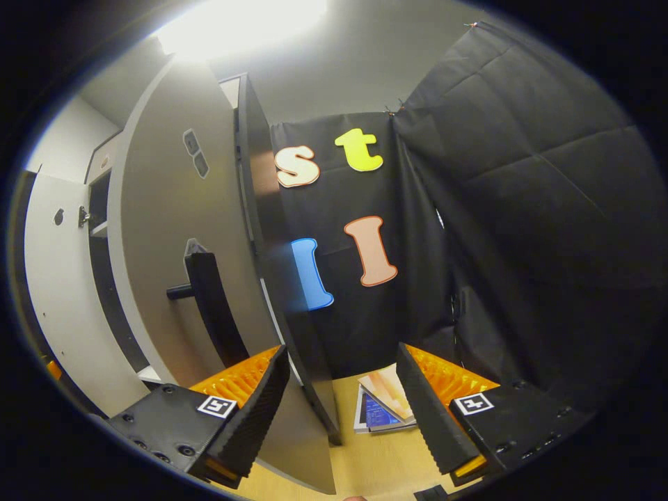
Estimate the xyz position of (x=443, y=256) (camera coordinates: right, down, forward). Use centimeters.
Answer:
(48.9, 2.8, 91.4)

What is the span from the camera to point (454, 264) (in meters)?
0.901

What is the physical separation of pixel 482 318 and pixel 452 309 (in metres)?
0.161

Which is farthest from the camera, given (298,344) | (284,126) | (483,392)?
(284,126)

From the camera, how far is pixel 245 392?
8.0cm

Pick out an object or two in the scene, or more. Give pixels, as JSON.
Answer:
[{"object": "light wood floor", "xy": [381, 459]}, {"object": "black bar handle", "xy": [207, 299]}]

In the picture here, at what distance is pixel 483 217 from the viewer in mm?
637

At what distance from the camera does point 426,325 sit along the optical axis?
3.036ft

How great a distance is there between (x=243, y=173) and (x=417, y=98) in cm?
95.5

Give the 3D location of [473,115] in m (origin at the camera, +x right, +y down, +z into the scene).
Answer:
(0.445, -0.505, 0.488)

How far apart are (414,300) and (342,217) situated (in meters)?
0.533

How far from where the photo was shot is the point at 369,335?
909 millimetres

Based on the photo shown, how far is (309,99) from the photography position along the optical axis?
1.051m

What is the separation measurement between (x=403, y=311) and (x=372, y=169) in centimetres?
76.7

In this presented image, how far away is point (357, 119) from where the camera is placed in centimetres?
104.1

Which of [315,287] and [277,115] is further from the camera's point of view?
[277,115]

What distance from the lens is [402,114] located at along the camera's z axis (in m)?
0.948

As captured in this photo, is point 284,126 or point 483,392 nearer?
point 483,392
